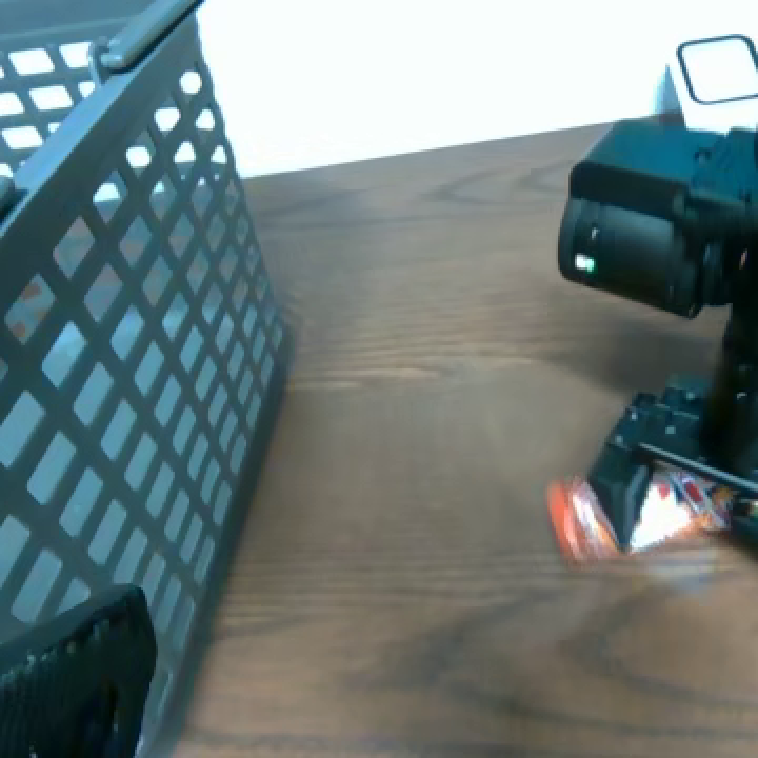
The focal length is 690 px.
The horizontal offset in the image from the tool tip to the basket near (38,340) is 15 centimeters to the left.
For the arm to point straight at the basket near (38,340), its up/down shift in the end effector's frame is 2 centimeters down.
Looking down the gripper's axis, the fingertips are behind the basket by 15 centimeters.
